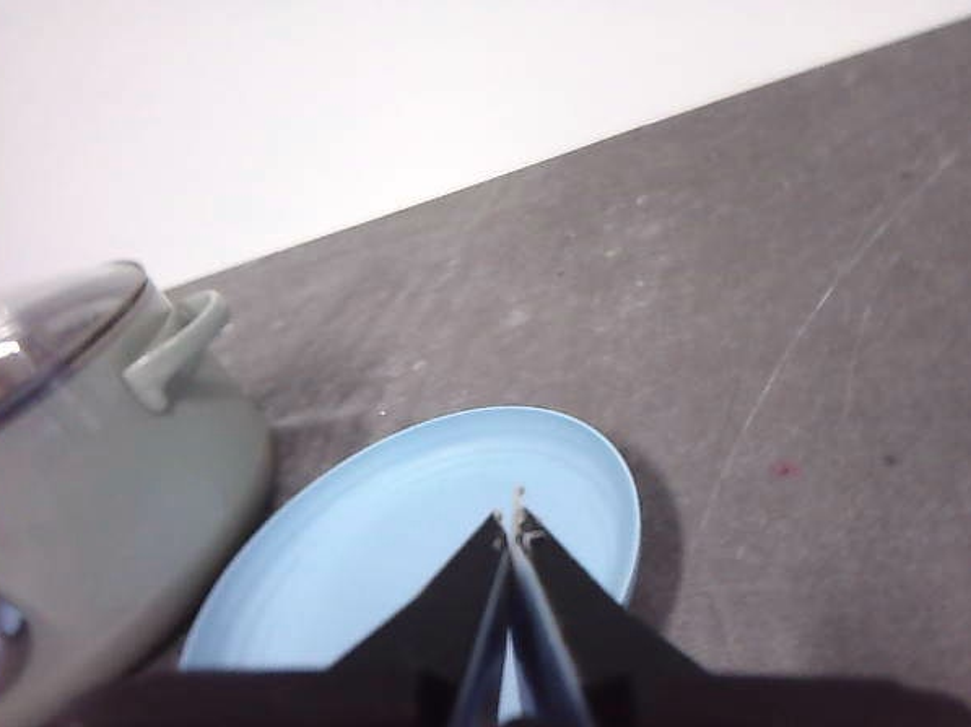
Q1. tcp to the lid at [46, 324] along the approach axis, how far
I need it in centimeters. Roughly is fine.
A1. That'd be 32 cm.

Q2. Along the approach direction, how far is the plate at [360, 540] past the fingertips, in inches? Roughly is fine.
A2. Approximately 7 in.

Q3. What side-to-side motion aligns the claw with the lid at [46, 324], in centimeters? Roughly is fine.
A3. I'd say 29 cm to the left.

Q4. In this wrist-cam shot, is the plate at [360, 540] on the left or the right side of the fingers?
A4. Left!

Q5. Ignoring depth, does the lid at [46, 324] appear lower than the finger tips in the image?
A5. No.

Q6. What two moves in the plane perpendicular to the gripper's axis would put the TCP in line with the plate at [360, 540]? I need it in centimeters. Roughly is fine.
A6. Go 7 cm to the left and 13 cm down.

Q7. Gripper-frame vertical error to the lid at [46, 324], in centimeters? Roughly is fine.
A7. For the arm to point straight at the lid at [46, 324], its up/down shift in the gripper frame is 5 cm down.

